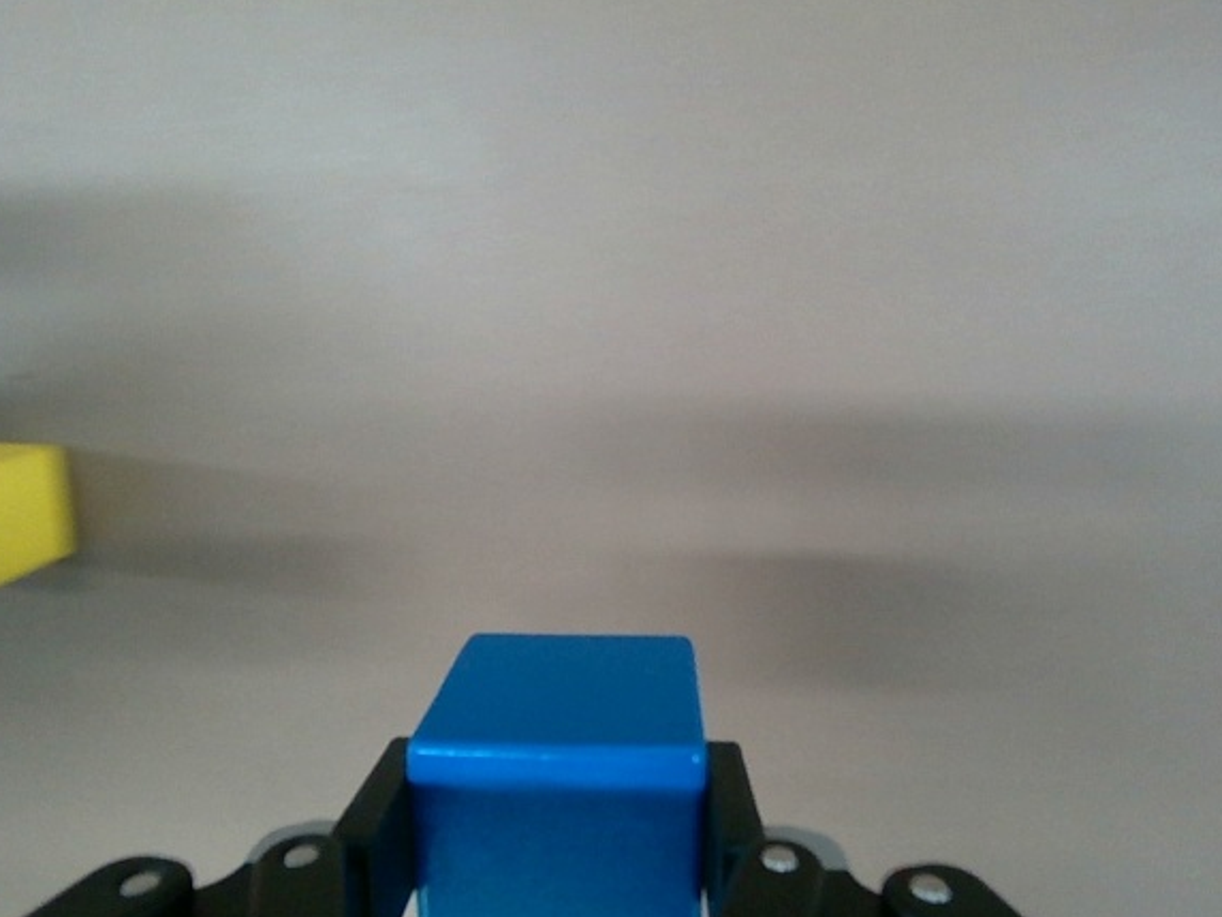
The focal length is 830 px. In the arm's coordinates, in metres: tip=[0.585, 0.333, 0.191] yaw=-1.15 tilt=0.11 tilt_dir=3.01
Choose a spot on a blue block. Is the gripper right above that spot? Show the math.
Blue block: pixel (558, 806)
Where the gripper would land: (570, 787)
Offset right in the picture ≈ 0.001 m
Offset up in the picture ≈ 0.012 m, ignoring height (the point only appears below the landing spot because of the viewpoint)
Picture right, in the arm's axes = (cos(yaw), sin(yaw)) = (cos(-1.15), sin(-1.15)) = (0.408, -0.913)
Picture up, in the arm's axes = (-sin(yaw), cos(yaw)) = (0.913, 0.408)
Move = offset right × picture right + offset up × picture up = 0.001 × (0.408, -0.913) + 0.012 × (0.913, 0.408) = (0.011, 0.004) m
New position = tip + move = (0.585, 0.333) + (0.011, 0.004) = (0.596, 0.337) m
Distance to move = √(0.011² + 0.004²) = 0.012 m
Lined up (within 0.02 m)? 0.012 < 0.02, so yes
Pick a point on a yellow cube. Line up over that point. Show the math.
Yellow cube: pixel (20, 516)
Where the gripper would land: (570, 787)
Offset right in the picture ≈ -0.244 m
Offset up in the picture ≈ 0.014 m
Picture right, in the arm's axes = (cos(yaw), sin(yaw)) = (cos(-1.15), sin(-1.15)) = (0.408, -0.913)
Picture up, in the arm's axes = (-sin(yaw), cos(yaw)) = (0.913, 0.408)
Move = offset right × picture right + offset up × picture up = -0.244 × (0.408, -0.913) + 0.014 × (0.913, 0.408) = (-0.087, 0.228) m
New position = tip + move = (0.585, 0.333) + (-0.087, 0.228) = (0.498, 0.561) m
Distance to move = √((-0.087)² + 0.228²) = 0.244 m
Lined up to begin with (within 0.02 m)? 0.244 ≥ 0.02, so no
